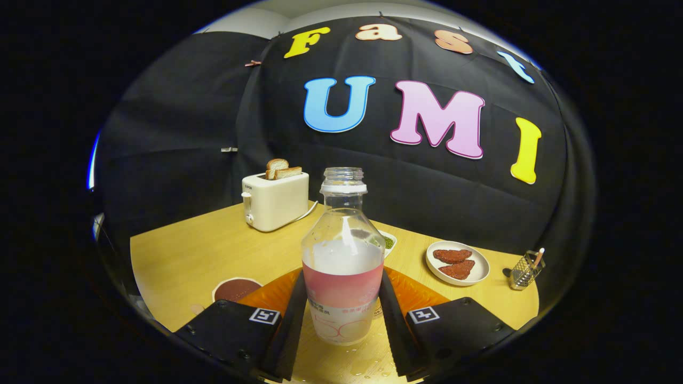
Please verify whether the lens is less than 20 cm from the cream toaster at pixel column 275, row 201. No
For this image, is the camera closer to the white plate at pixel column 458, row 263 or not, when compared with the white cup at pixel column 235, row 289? No
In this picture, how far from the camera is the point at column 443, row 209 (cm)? Along the camera's viewing axis, the point at column 443, row 209 is 55.8 cm out.
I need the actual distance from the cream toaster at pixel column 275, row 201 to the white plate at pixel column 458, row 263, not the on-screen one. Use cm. Taking depth into account, the cream toaster at pixel column 275, row 201 and the white plate at pixel column 458, row 263 are 52.8 cm apart.
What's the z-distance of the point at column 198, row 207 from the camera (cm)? The point at column 198, row 207 sits 74.0 cm from the camera.
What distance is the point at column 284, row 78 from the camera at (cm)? The range from the camera to the point at column 284, row 78 is 67.1 cm.
